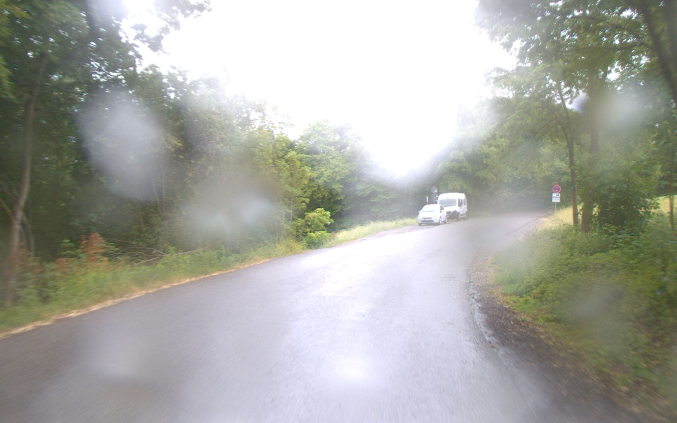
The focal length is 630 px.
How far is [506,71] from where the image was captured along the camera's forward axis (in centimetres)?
1933

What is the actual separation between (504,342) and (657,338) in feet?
5.87

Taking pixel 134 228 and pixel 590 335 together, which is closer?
pixel 590 335

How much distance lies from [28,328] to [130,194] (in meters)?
18.8

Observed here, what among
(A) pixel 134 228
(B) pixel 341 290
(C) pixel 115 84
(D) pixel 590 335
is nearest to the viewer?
(D) pixel 590 335

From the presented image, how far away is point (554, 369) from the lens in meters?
6.54

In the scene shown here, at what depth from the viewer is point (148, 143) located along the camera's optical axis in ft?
87.3

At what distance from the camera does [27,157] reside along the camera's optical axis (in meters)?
20.7

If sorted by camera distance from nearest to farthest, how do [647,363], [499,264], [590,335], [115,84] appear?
[647,363]
[590,335]
[499,264]
[115,84]

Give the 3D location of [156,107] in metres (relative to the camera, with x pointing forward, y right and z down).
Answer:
(23.36, -6.66, -3.62)

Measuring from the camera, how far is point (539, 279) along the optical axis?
41.8 feet

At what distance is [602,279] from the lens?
10078 millimetres

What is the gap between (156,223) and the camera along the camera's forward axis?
25322mm

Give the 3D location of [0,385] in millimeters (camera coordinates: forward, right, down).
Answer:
(5506, -2903, 1429)

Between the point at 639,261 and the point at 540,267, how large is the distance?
2645mm

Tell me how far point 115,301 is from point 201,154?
56.8 ft

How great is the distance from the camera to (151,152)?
23.5 metres

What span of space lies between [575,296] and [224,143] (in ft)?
61.9

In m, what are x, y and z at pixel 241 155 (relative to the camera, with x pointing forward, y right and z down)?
(27.86, -4.27, -2.34)

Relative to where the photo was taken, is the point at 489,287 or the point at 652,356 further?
the point at 489,287

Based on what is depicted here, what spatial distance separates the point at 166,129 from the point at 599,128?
1584 cm

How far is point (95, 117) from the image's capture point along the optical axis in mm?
19270

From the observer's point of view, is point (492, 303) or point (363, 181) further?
point (363, 181)
